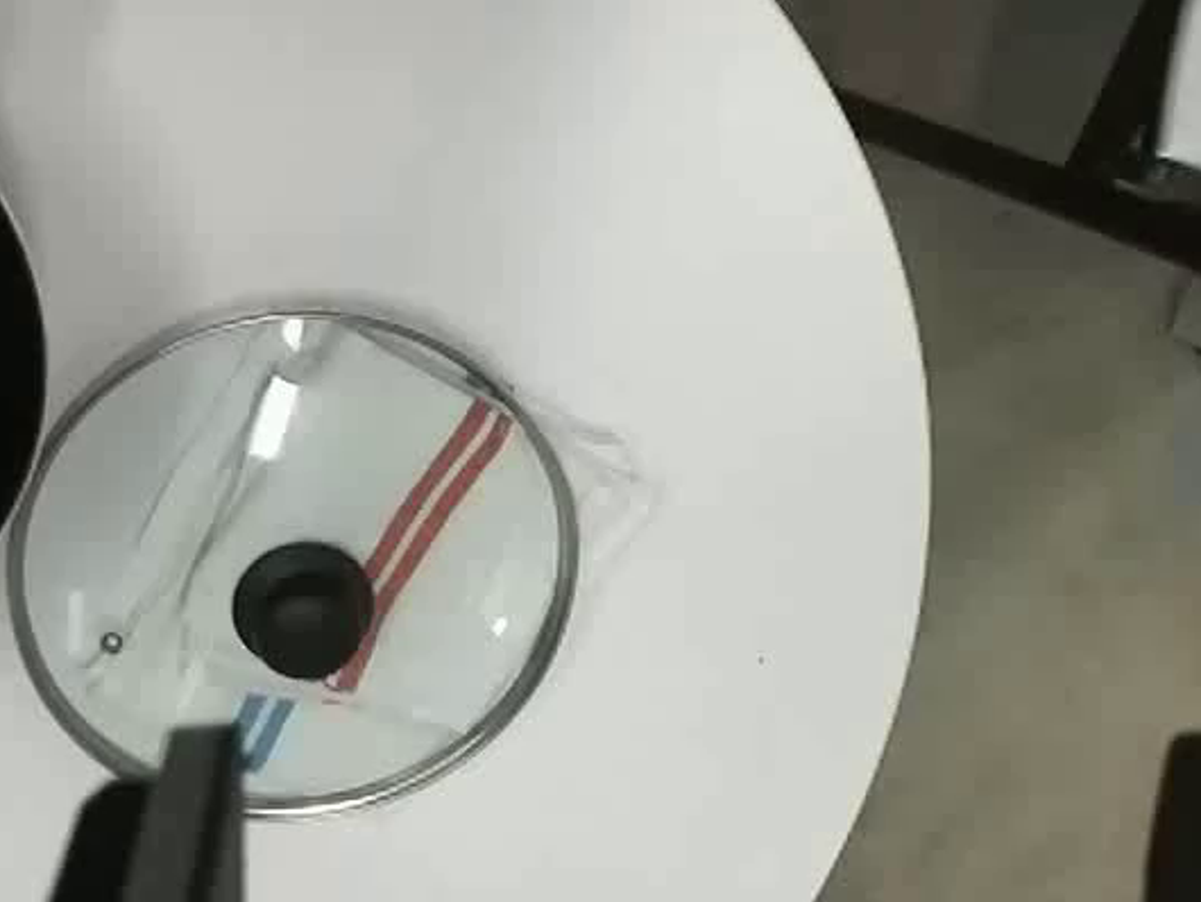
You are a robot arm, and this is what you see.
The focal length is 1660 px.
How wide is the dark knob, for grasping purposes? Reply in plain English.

The real-world width of the dark knob is close to 6 cm.

